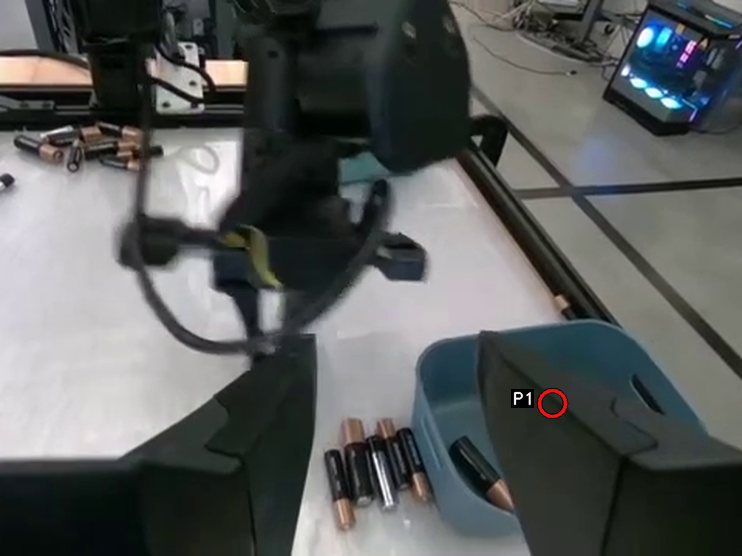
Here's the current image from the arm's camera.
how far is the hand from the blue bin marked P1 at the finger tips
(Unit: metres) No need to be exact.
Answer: 0.04 meters
